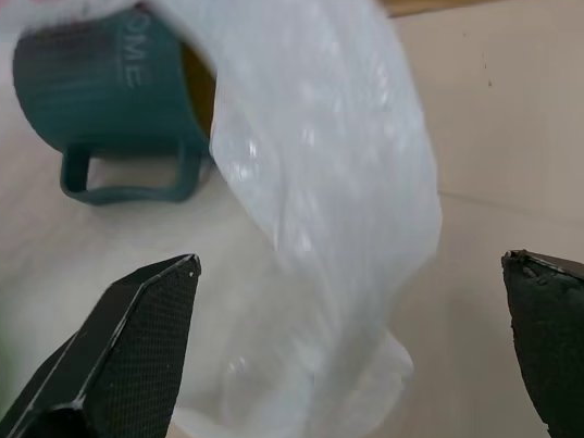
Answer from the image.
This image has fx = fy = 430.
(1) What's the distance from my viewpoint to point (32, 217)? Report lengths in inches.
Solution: Around 9.5in.
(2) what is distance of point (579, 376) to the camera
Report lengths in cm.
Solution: Around 6.9cm.
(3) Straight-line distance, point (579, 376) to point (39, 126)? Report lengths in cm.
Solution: Around 24.8cm.
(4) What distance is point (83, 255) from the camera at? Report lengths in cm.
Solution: Around 21.5cm.
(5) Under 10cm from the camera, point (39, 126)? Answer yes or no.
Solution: No.
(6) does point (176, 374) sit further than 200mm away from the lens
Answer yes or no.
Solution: No.
